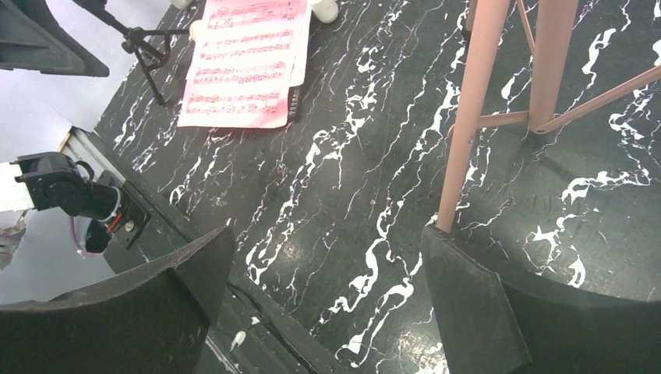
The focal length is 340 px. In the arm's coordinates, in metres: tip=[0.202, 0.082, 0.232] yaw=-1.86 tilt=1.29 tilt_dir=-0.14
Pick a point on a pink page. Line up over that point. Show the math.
Pink page: at (239, 73)
Where the gripper would land: (426, 283)
Offset right in the picture ~ -0.243 m
Offset up in the picture ~ 0.324 m
Picture right, in the arm's axes = (cos(yaw), sin(yaw)) = (cos(-1.86), sin(-1.86)) = (-0.285, -0.958)
Picture up, in the arm's axes = (-sin(yaw), cos(yaw)) = (0.958, -0.285)
Move = offset right * picture right + offset up * picture up = -0.243 * (-0.285, -0.958) + 0.324 * (0.958, -0.285) = (0.380, 0.140) m
New position = tip + move = (0.202, 0.082) + (0.380, 0.140) = (0.582, 0.222) m
Distance to move = sqrt(0.380**2 + 0.140**2) = 0.405 m
Already lined up (within 0.02 m)? 0.405 >= 0.02, so no
